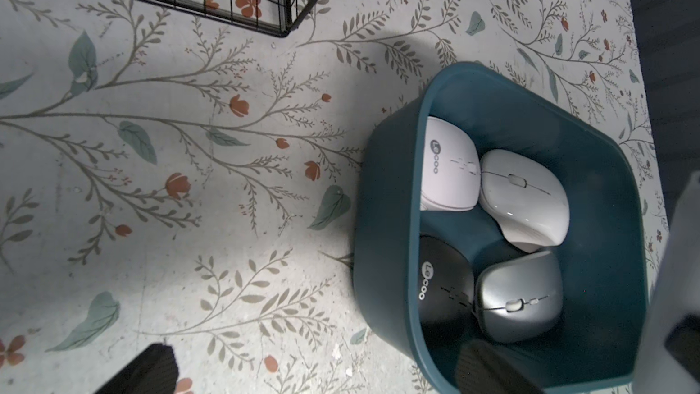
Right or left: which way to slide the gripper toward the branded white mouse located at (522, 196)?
Right
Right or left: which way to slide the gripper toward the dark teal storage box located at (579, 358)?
Right
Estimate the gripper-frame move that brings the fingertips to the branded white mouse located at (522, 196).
163mm right, 25mm down, 143mm forward
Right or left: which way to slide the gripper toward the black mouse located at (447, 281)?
Right
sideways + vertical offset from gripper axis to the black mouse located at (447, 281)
83mm right, 44mm down
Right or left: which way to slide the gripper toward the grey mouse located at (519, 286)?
Right
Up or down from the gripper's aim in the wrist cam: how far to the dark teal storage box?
111mm down
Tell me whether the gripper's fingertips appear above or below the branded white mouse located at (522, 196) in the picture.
Below
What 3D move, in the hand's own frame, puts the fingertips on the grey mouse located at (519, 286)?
153mm right, 74mm down, 104mm forward
